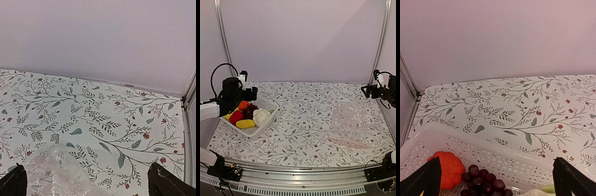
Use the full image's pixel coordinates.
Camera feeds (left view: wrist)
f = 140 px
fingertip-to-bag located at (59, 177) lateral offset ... left: 5.5cm
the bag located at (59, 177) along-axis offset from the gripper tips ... 11.6cm
